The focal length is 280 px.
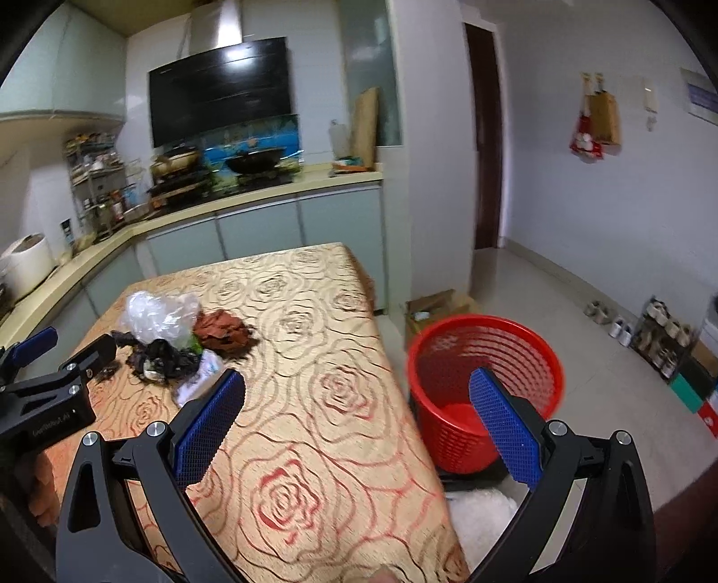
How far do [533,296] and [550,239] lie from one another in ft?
1.97

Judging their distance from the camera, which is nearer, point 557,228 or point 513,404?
point 513,404

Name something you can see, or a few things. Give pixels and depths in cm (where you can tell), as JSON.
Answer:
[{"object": "brown rag", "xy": [222, 330], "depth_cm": 33.1}, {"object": "clear crumpled plastic bag", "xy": [157, 316]}, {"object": "cardboard box", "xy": [438, 307], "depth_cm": 121.0}, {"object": "white printed wrapper", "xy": [198, 377], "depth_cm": 26.0}, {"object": "white fluffy mat", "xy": [483, 516], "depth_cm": 23.1}, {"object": "red mesh basket", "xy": [450, 428]}]

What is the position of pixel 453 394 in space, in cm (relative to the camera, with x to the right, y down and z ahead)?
(17.0, 17.6, 44.3)

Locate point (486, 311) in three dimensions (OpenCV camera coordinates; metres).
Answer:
(0.753, 0.096, 1.487)

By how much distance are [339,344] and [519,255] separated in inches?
89.99

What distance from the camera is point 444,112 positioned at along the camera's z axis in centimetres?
83.1

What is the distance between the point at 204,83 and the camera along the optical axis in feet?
3.33

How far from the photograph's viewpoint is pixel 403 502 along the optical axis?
0.577ft

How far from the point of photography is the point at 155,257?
101.7 centimetres

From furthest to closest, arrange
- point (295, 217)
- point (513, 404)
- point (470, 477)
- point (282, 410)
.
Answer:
1. point (295, 217)
2. point (470, 477)
3. point (282, 410)
4. point (513, 404)

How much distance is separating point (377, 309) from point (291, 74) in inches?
58.98

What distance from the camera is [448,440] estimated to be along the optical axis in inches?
11.03

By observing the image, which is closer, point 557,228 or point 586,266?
point 586,266

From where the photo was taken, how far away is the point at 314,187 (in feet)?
3.65

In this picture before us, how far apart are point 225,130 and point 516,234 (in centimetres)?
237.4

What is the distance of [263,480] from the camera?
197 millimetres

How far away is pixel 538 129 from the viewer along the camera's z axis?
1.48 meters
